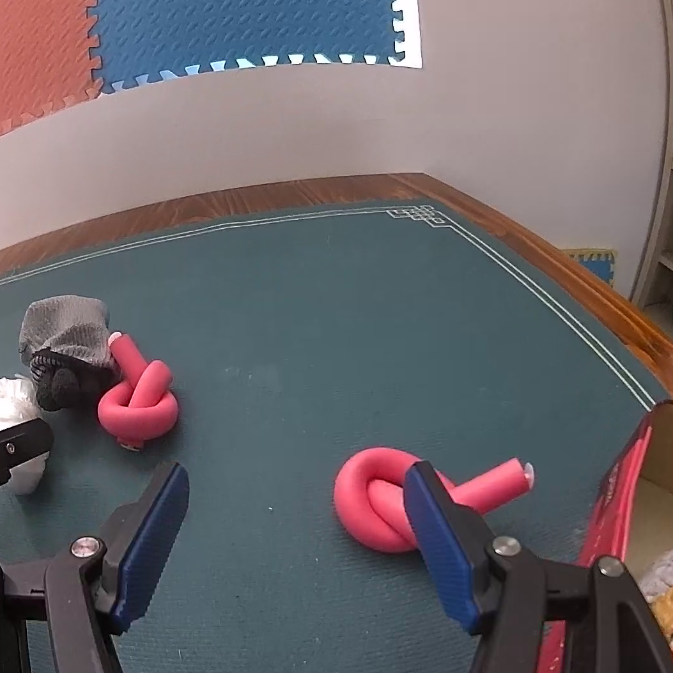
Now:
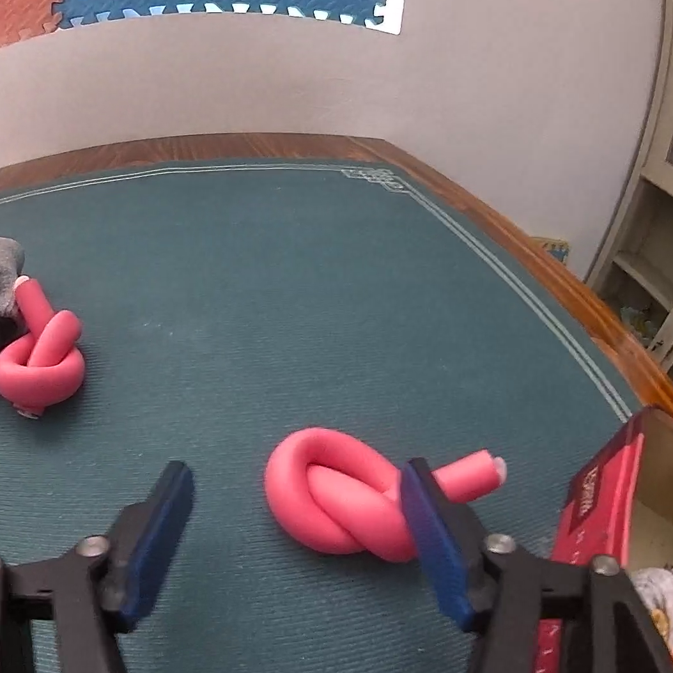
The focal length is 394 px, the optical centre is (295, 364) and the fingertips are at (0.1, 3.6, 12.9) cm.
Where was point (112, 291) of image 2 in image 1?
[193, 341]
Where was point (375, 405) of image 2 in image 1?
[425, 425]
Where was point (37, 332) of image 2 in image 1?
[134, 379]
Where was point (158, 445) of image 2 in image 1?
[245, 471]
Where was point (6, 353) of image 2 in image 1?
[108, 397]
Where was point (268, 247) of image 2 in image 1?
[326, 293]
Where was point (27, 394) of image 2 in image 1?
[129, 430]
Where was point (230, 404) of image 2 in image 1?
[303, 433]
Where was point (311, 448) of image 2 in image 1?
[371, 465]
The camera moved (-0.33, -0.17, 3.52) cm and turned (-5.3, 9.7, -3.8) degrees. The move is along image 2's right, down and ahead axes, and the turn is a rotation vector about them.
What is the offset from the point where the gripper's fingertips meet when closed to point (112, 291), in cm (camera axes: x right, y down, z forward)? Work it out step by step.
In image 1: (193, 341)
Lens distortion: too large to triangulate
Depth by eye ≈ 22.9 cm
Right of the camera ≈ -11.7 cm
Down from the camera ≈ -4.7 cm
Offset = (right, down, depth) - fingertips = (-11.7, -4.7, 22.9) - (0.1, 3.6, 12.9) = (-11.8, -8.3, 10.0) cm
Between the fingers? no
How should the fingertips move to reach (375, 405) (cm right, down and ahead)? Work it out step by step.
In image 1: (425, 425)
Lens distortion: too large to triangulate
Depth by eye ≈ 18.2 cm
Right of the camera = (x - centre x) · depth / focal length = (375 - 295) · 18.2 / 394 = 3.7 cm
Down from the camera = (y - centre y) · depth / focal length = (405 - 364) · 18.2 / 394 = 1.9 cm
Offset = (right, down, depth) - fingertips = (3.7, 1.9, 18.2) - (0.1, 3.6, 12.9) = (3.6, -1.7, 5.3) cm
Between the fingers? no
